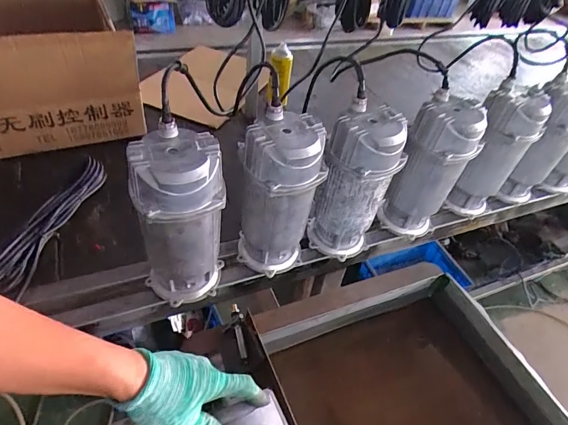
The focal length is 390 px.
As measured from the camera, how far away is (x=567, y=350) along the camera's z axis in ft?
5.724

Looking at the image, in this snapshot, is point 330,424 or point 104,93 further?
point 104,93

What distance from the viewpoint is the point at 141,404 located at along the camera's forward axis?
1.238 feet

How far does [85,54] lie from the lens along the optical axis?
0.835 m

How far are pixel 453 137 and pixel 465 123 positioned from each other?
32 mm

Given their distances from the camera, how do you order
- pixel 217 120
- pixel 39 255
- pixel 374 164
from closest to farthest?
pixel 374 164, pixel 39 255, pixel 217 120

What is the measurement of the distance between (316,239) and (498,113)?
0.446m

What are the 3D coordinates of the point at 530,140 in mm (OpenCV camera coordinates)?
(509, -148, 803)

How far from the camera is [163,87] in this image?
519 millimetres

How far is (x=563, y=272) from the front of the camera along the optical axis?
76.88 inches

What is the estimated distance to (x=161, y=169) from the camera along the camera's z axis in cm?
50.3

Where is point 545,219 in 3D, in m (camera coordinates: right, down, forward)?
(1.477, 0.040, 2.196)

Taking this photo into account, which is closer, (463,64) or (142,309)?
(142,309)

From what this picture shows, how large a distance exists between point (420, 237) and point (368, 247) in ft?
0.510

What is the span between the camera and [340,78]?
1.301 meters

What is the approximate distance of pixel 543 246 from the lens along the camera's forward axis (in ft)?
6.635

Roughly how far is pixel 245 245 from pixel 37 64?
59.0 cm

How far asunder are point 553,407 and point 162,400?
65.1 cm

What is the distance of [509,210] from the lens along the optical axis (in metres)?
1.036

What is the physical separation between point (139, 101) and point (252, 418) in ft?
2.742

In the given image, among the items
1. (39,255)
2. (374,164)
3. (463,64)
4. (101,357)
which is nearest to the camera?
(101,357)

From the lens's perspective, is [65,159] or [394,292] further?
[65,159]

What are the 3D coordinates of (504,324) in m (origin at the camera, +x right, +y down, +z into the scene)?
(1.010, 0.513, 1.777)
